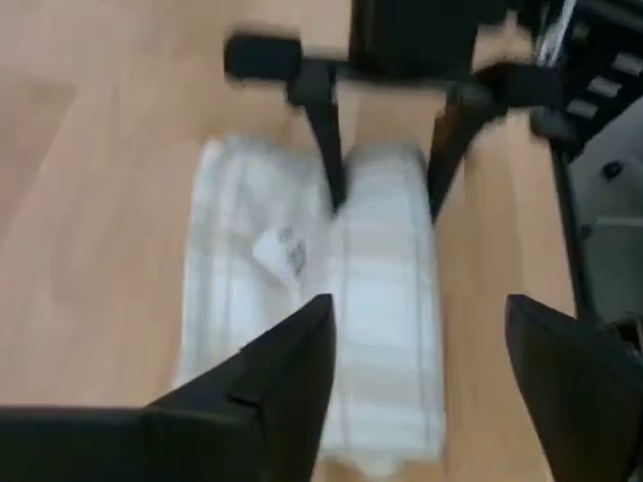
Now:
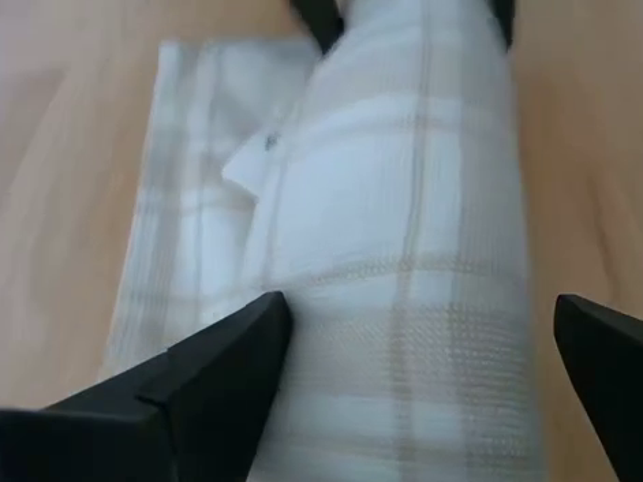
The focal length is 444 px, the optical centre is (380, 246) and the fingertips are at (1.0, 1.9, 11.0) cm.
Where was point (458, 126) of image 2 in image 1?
[430, 287]
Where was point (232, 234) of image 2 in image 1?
[257, 299]
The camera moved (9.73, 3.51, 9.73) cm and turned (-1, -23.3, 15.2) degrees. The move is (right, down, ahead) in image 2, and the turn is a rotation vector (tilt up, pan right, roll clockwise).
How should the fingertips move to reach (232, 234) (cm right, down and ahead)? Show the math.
Same point in image 1: (257, 299)
Lens distortion: small
Without the rotation = (257, 299) rotated by (1, 23.3, -15.2) degrees = (456, 296)
Shift in x = 456 - 232 = 224 px
Pixels from centre = 456 - 380 = 76 px
Depth = (focal length * move right - pixels from centre * move ahead) / shift = (444 * 9.73 - 76 * 9.73) / 224 = (4320.12 - 739.48) / 224 = 3580.64 / 224 = 16.0 cm
Right of the camera = (x - centre x) * depth / focal length = (232 - 380) * 16.0 / 444 = -5.3 cm
Down from the camera = (y - centre y) * depth / focal length = (234 - 246) * 16.0 / 444 = -0.4 cm
Offset = (right, down, depth) - fingertips = (-5.3, -0.4, 16.0) - (1.0, 1.9, 11.0) = (-6.3, -2.3, 5.0) cm
Between the fingers? no
